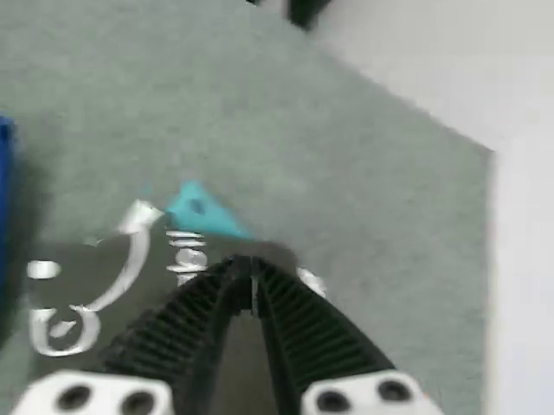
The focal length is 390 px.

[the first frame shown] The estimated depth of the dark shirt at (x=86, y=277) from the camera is twenty-three centimetres.
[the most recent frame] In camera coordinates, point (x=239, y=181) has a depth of thirty-three centimetres.
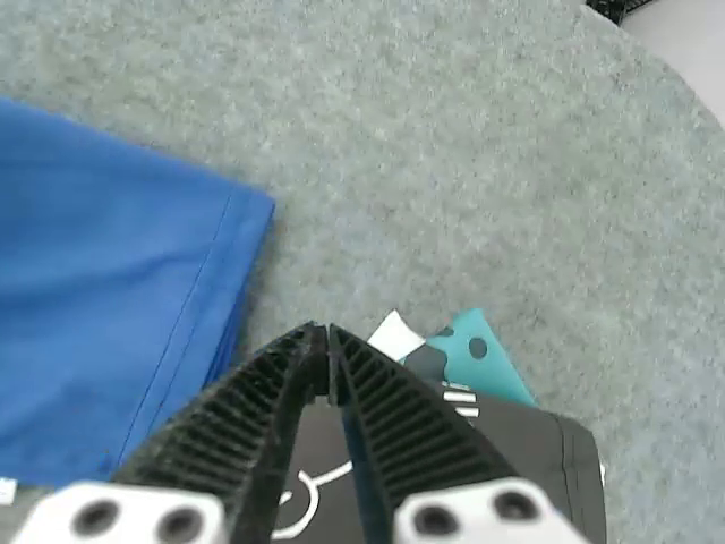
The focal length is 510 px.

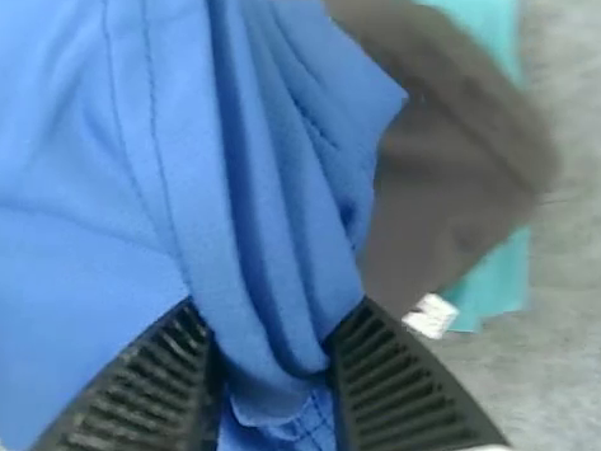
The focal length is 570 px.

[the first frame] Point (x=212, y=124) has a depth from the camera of thirty-three centimetres.
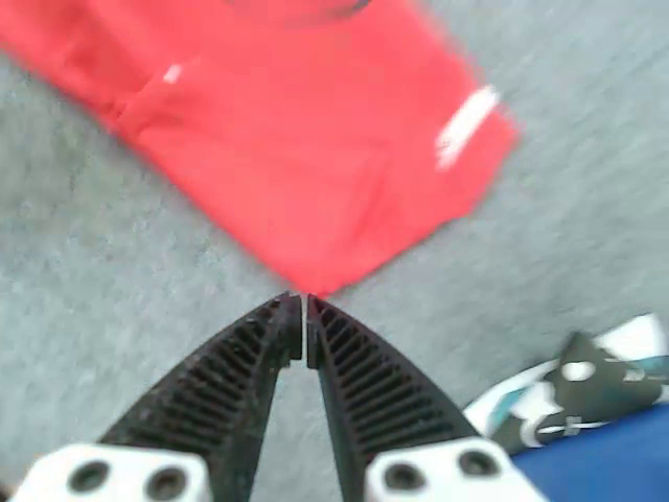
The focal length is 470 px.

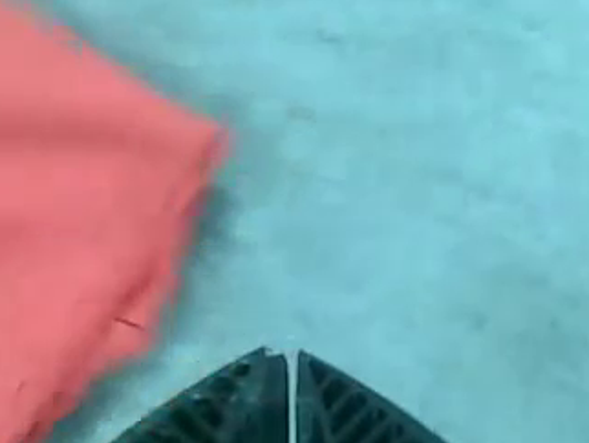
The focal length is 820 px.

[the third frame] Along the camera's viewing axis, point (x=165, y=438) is nine centimetres out.
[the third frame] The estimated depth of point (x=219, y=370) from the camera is eleven centimetres.
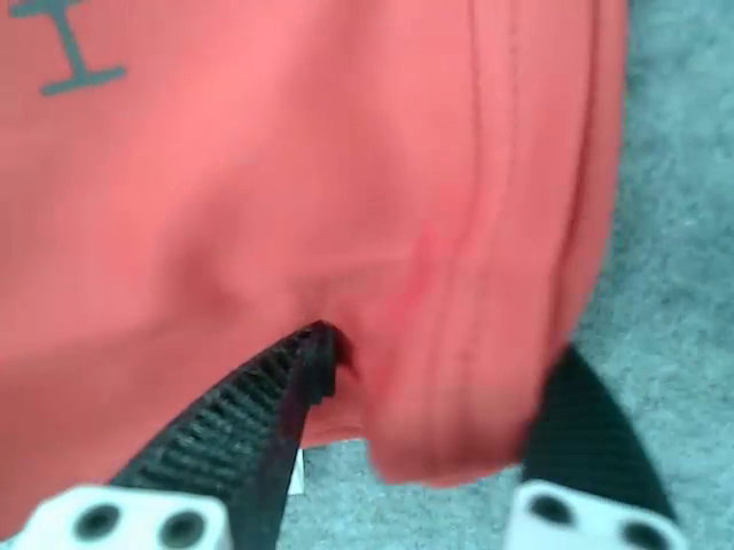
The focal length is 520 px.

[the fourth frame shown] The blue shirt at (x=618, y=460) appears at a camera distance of twenty-three centimetres.
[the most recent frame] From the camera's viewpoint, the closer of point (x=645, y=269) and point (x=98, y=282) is point (x=645, y=269).
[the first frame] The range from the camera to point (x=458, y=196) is forty-six centimetres.
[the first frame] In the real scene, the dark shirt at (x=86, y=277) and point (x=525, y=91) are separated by fifty-one centimetres, point to point.
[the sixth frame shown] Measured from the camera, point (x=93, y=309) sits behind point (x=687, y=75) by four centimetres.
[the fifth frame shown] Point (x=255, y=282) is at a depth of twenty-three centimetres.
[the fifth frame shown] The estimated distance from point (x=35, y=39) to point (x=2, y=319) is seven centimetres.
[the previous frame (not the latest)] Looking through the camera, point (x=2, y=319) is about twenty-one centimetres away.
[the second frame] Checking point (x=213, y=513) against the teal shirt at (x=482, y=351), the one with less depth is point (x=213, y=513).
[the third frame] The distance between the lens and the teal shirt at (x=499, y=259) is twenty-four centimetres.
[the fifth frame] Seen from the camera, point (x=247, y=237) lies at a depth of twenty-two centimetres.
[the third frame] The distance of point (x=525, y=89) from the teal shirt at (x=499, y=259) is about nine centimetres.
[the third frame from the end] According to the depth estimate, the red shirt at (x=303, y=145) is twenty-four centimetres from the camera.
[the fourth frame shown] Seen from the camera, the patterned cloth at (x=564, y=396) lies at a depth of twenty-four centimetres.
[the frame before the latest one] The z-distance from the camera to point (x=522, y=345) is twenty-four centimetres.
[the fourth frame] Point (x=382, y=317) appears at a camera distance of twenty-seven centimetres.
